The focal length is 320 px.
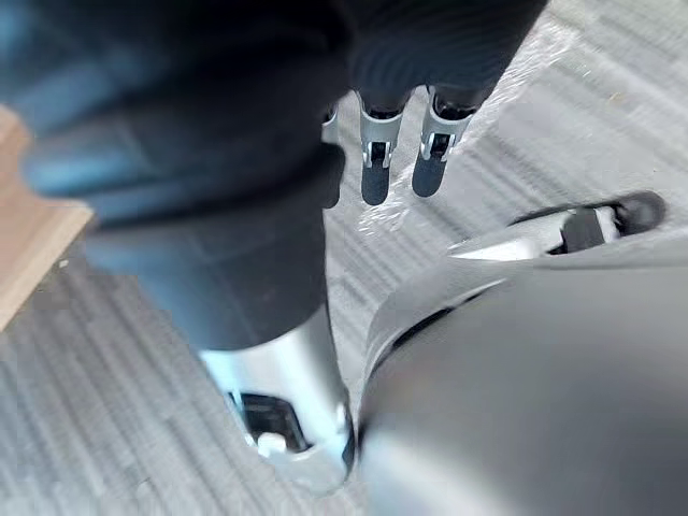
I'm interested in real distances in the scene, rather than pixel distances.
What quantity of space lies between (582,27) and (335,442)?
2.415ft

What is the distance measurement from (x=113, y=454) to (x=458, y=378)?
95.7 cm

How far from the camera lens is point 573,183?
50.3 cm

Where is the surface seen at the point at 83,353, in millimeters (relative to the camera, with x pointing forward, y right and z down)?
(819, -628, 207)

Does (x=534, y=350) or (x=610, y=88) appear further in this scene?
(x=610, y=88)

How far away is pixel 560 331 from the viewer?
0.064 meters

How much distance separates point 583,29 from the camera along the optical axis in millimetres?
519

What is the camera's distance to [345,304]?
60.7 cm

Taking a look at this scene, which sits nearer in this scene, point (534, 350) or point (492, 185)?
point (534, 350)

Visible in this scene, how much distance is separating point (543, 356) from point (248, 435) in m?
0.068

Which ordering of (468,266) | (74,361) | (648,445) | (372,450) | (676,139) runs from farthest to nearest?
(74,361) → (676,139) → (468,266) → (372,450) → (648,445)

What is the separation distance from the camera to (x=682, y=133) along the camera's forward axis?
18.18 inches

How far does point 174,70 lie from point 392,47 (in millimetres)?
51

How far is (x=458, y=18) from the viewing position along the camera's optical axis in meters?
0.064

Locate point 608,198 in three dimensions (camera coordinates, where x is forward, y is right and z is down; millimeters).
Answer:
(486, 409, -107)

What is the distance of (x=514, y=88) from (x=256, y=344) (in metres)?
0.655

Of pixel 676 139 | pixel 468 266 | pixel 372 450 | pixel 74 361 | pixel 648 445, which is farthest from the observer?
pixel 74 361

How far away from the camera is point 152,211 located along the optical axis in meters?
0.052

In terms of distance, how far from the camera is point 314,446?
3.17 inches

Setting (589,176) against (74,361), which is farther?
(74,361)

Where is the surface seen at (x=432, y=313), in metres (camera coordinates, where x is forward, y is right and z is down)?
(0.086, 0.026, 0.011)

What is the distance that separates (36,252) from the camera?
0.839m

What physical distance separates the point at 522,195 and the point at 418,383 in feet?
1.826
